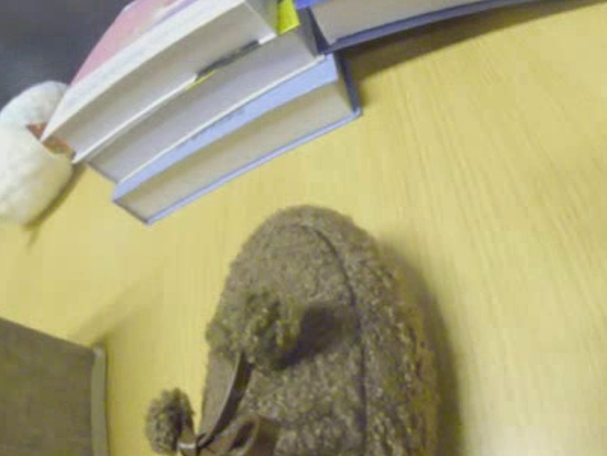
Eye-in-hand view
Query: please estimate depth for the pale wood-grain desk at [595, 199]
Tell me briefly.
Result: 17 cm or so.
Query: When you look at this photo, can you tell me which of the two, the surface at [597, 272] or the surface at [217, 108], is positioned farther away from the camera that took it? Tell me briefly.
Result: I think the surface at [217, 108].
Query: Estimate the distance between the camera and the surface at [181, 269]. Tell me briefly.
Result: I'd estimate 28 cm.
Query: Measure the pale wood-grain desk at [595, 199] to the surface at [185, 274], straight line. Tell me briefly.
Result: Close to 21 cm.
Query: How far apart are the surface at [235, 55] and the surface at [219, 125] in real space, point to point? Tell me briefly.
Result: 5 cm or so.
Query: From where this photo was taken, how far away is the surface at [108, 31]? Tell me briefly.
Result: Somewhere near 40 cm.
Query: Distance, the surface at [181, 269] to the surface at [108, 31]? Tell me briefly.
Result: That's roughly 28 cm.
